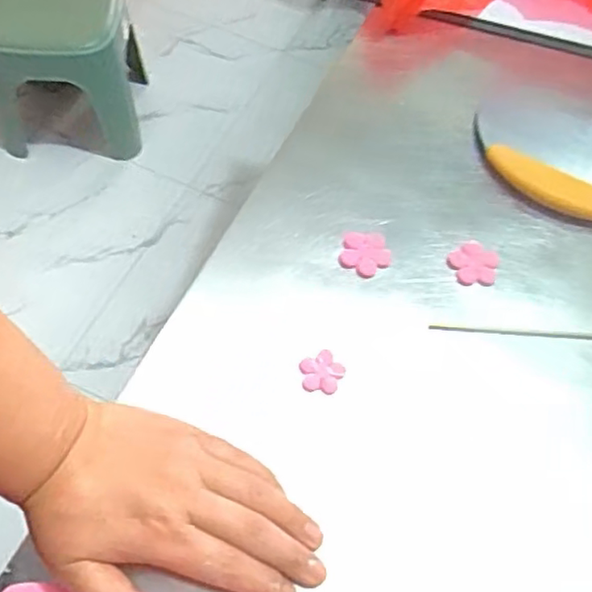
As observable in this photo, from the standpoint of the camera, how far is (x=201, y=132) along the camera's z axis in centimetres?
157.5

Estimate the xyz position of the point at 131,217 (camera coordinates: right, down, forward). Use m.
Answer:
(-0.363, -0.174, 1.406)

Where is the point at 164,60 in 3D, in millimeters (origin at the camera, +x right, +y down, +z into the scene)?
(-356, -641, 1732)

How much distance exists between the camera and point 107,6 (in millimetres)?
1378

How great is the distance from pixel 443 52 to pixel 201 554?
450mm

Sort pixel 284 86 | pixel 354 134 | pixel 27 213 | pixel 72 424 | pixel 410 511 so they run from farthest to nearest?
pixel 284 86
pixel 27 213
pixel 354 134
pixel 410 511
pixel 72 424

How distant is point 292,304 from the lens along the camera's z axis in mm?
420

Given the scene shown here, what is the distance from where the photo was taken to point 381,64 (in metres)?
0.555

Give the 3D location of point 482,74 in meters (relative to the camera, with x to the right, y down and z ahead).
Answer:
(0.158, -0.187, 0.535)

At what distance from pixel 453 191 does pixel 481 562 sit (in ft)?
0.841

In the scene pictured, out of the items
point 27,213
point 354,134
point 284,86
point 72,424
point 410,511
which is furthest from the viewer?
point 284,86

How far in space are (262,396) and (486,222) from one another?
0.659ft

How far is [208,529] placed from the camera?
0.305 meters

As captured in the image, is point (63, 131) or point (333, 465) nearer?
point (333, 465)

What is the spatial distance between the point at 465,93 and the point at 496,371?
0.239 m

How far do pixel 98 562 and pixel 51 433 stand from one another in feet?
0.210

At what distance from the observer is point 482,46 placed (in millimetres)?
557

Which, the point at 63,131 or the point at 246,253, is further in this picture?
the point at 63,131

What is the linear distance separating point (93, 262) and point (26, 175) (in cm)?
30.1

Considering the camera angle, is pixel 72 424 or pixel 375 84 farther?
pixel 375 84

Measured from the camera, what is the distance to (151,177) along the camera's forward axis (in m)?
1.476

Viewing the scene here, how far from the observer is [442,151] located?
48.3 centimetres

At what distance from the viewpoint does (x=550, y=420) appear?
0.421m
